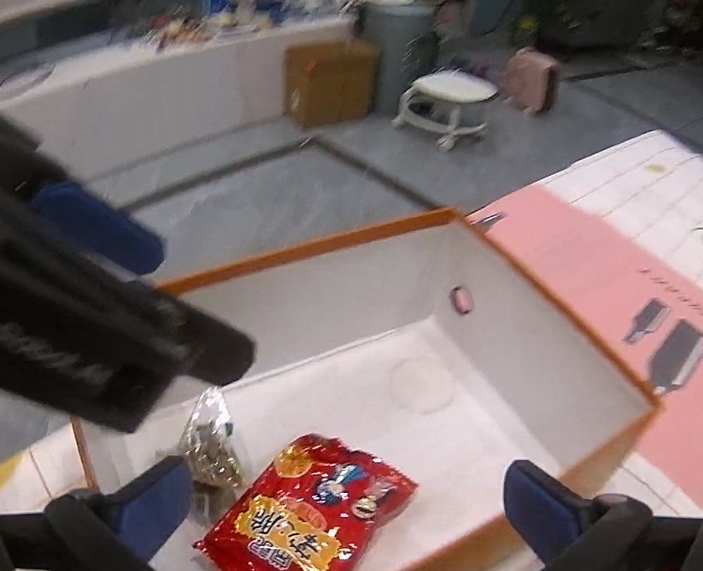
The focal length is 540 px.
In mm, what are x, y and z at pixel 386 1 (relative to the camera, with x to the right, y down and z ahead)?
(115, -947, 1644)

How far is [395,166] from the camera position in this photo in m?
1.557

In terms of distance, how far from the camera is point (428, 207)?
139.9 centimetres

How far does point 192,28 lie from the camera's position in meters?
1.509

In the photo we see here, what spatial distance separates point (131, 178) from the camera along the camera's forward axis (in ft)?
4.734

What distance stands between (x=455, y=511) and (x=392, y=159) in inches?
53.26

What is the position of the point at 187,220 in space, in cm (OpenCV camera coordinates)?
(-39.7, -16.3, 128.8)

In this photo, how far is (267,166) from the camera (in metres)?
1.505

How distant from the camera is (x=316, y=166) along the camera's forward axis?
1524mm

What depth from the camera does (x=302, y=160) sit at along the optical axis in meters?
1.547

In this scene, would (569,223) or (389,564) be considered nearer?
(389,564)

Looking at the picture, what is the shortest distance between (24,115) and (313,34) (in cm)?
93.8

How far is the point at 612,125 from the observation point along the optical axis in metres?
2.099

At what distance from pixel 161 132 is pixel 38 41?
0.524m

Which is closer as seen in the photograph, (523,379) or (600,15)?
(523,379)

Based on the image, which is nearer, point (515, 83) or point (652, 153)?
point (652, 153)

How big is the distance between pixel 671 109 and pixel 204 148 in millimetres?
2413

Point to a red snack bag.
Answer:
(308, 524)
